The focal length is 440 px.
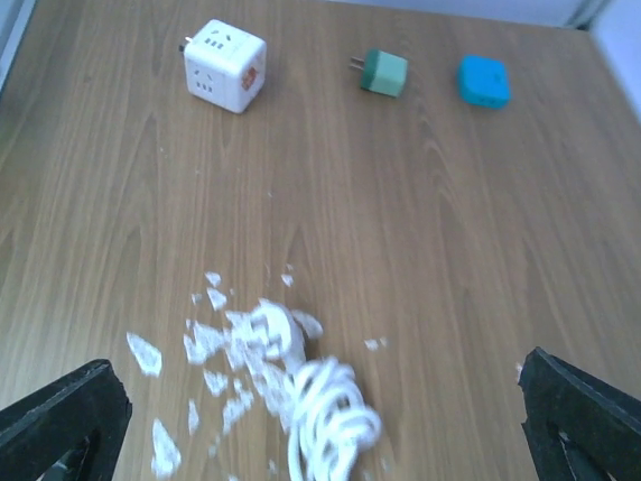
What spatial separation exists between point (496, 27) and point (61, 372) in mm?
626

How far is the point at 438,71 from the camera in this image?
51.3cm

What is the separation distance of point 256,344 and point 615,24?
2.167 ft

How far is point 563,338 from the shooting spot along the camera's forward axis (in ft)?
1.22

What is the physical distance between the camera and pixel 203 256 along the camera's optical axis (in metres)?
0.35

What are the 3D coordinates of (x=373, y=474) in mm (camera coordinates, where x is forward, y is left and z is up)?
(300, -36, -159)

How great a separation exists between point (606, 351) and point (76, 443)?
417mm

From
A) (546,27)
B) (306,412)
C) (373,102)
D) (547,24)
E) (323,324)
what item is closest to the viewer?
(306,412)

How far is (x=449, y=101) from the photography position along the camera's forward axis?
19.36 inches

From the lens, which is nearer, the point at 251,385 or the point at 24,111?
the point at 251,385

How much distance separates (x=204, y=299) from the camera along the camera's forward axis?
13.30 inches

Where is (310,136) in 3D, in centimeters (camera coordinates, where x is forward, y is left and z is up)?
(43.3, 0.9, 10.3)

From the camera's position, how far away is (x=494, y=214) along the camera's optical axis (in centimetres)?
42.4

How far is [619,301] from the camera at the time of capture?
40.1cm

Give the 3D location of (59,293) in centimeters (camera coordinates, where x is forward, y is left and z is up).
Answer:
(32.2, 19.2, -3.9)

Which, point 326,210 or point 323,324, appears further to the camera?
point 326,210

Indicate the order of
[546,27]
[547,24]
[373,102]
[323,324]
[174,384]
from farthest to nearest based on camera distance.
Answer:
[547,24], [546,27], [373,102], [323,324], [174,384]

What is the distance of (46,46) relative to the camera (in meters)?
0.43

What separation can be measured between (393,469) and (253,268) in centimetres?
17.9

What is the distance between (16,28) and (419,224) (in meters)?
0.45

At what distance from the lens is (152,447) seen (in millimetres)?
286

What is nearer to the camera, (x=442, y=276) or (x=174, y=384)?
(x=174, y=384)

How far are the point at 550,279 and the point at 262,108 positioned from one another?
32.0cm
